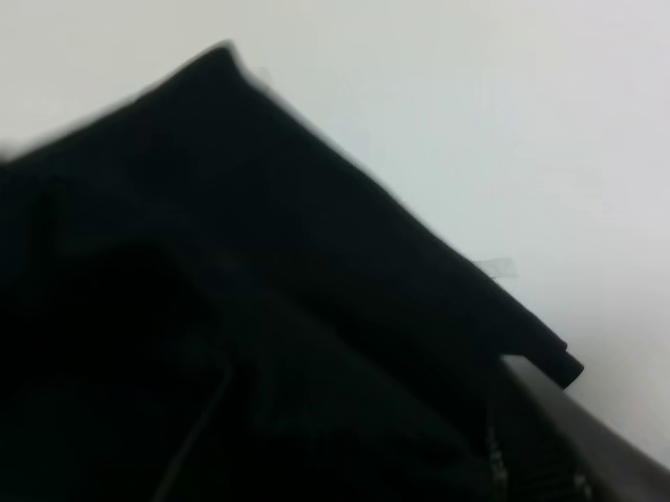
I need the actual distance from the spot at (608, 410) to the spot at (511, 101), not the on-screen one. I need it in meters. My estimate is 0.153 meters.
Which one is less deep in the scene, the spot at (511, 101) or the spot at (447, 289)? Looks like the spot at (447, 289).
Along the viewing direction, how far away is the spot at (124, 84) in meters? That's 0.288 meters.
